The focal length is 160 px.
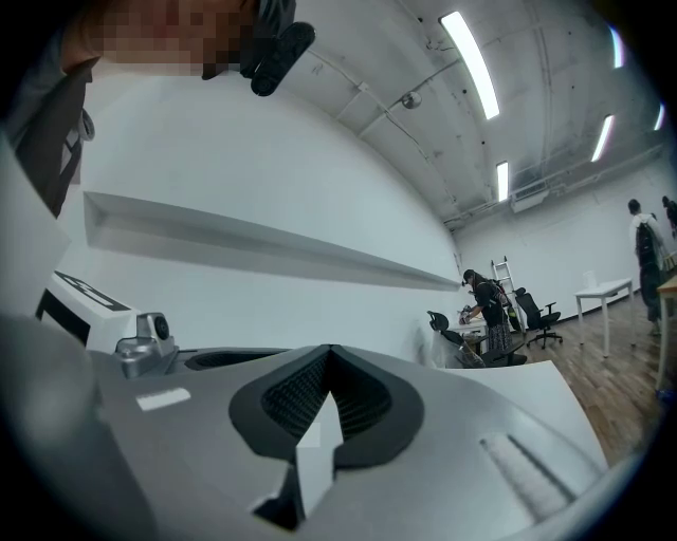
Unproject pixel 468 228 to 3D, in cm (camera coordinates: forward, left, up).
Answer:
(390.2, -385.3, 117.3)

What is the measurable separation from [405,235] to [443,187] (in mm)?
2085

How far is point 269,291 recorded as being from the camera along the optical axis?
70.4 centimetres

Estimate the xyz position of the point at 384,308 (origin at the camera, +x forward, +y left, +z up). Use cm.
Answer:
(123.6, -37.4, -32.0)

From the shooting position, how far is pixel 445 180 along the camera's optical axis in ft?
8.391

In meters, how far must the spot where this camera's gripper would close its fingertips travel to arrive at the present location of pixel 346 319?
0.885

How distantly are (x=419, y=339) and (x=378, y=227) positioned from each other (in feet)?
4.042

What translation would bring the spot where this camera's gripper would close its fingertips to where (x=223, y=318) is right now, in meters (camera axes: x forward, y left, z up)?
(0.440, 0.451, -0.149)

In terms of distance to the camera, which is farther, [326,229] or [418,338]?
[418,338]

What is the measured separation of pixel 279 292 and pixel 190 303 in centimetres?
38.5

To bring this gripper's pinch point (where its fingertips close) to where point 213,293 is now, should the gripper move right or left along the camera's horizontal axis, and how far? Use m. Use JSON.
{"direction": "left", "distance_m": 0.496}

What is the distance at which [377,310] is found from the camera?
3.826 ft

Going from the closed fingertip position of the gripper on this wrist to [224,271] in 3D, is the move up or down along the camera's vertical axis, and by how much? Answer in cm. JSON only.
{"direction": "up", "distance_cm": 4.1}

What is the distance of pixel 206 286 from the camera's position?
0.534 metres

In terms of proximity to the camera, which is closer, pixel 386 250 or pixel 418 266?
pixel 386 250

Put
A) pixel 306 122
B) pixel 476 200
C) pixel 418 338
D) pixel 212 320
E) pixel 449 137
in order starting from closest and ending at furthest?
pixel 212 320 < pixel 306 122 < pixel 418 338 < pixel 449 137 < pixel 476 200

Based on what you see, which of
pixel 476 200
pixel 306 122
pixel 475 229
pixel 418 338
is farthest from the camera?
pixel 475 229

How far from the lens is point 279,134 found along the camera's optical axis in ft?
2.648

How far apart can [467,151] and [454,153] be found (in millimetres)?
261

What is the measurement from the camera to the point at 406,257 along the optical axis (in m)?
1.385

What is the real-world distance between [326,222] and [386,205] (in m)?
0.897

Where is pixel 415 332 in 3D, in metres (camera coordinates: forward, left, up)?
(1.468, -0.783, -0.652)

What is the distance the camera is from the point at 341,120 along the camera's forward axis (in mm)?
1445

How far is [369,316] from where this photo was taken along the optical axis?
1.094 metres

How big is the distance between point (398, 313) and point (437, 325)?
395 mm

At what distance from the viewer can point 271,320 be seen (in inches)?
26.39

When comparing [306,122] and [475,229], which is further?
[475,229]
